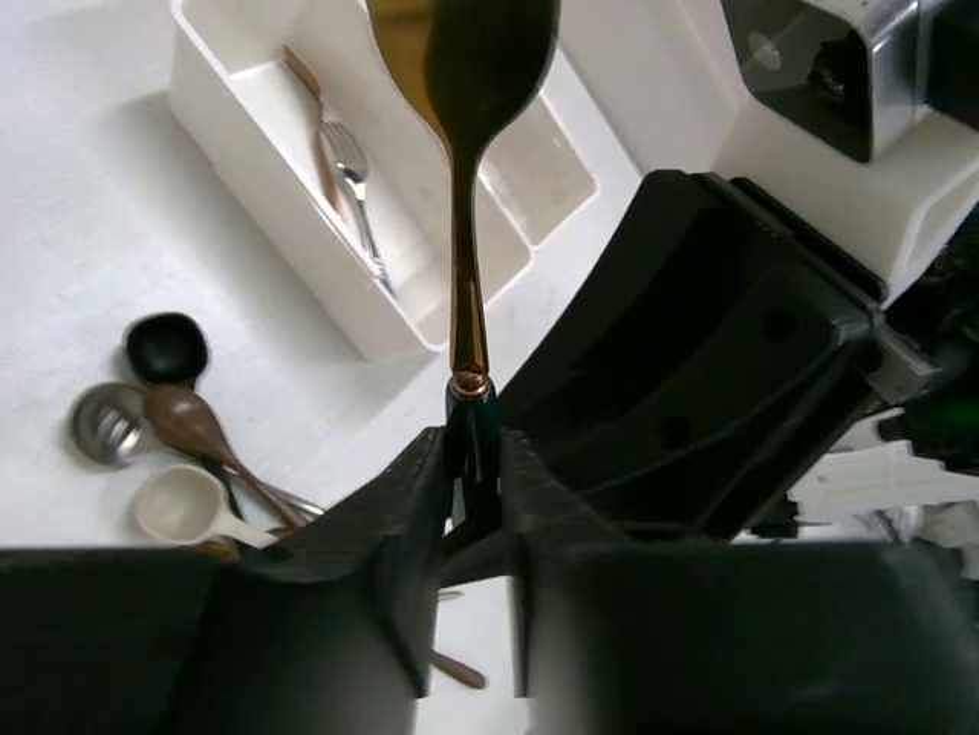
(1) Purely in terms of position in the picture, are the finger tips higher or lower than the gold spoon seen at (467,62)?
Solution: Lower
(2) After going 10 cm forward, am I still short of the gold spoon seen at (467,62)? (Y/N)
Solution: N
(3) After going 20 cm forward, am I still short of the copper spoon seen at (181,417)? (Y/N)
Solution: N
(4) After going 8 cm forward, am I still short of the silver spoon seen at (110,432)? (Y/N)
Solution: Y
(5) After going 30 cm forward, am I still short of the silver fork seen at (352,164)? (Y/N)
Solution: Y
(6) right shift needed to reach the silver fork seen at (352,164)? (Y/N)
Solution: N
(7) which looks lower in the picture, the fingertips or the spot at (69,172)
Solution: The fingertips
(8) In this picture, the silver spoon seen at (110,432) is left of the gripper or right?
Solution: Left
